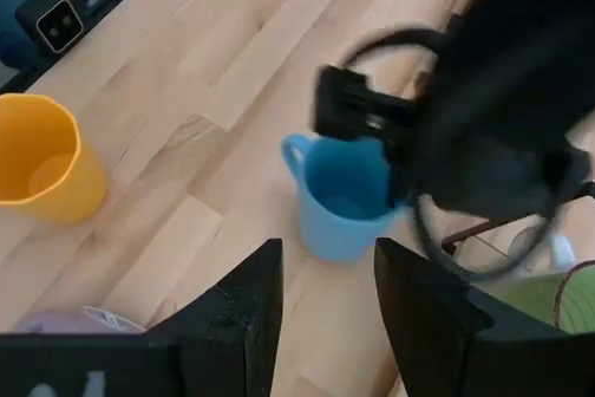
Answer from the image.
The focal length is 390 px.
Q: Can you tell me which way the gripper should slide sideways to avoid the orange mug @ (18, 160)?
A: Right.
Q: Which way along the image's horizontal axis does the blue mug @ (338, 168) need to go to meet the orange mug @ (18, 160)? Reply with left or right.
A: Left.
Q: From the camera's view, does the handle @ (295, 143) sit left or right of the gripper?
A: Left.
